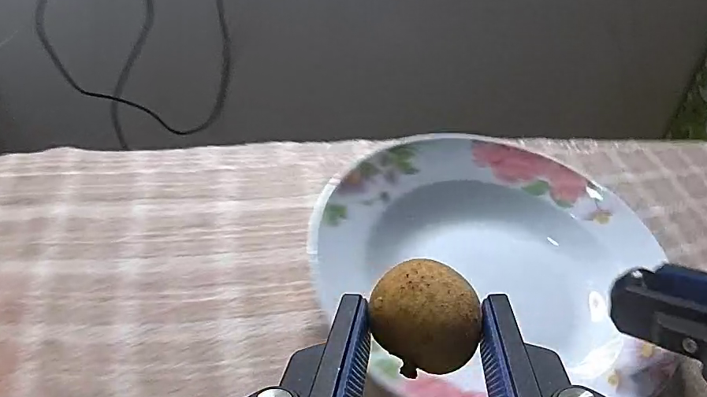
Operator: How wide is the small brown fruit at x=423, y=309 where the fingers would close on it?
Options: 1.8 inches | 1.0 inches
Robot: 1.0 inches
